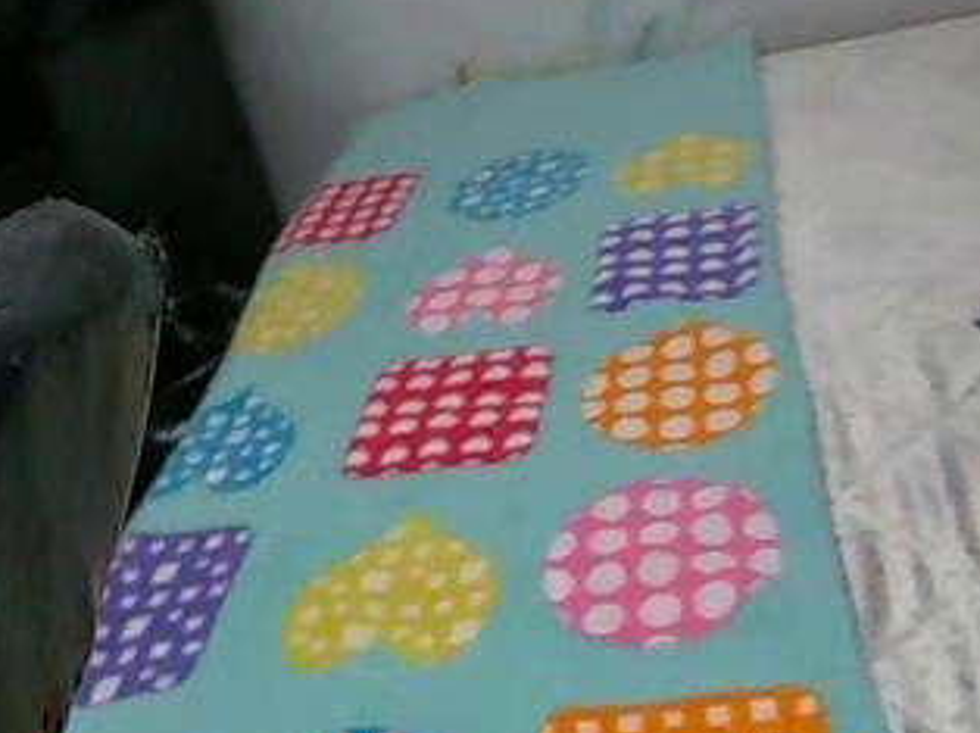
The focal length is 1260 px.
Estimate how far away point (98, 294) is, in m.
0.087
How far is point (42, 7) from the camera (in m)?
1.032
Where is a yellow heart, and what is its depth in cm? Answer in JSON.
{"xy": [413, 591], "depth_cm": 70.4}
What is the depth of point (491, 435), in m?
0.816
